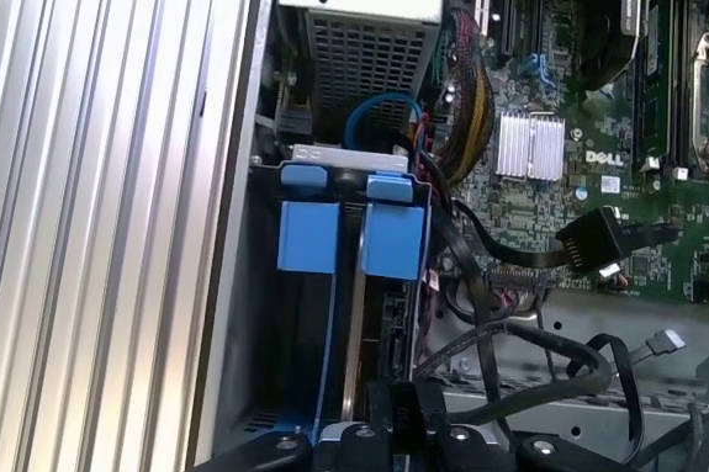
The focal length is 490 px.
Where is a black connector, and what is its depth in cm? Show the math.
Position in the image: (593, 239)
Opposite edges: (606, 207), (625, 257)
Size in the image = √((625 − 606)² + (257 − 207)²) = 53 px
Physical size ≈ 1.3 cm
Distance from the camera = focal length × physical size ÷ size in the image = 490 × 1.3 ÷ 53 = 12.0 cm
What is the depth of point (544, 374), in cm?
32.3
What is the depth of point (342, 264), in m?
0.19
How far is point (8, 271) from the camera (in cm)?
33.6
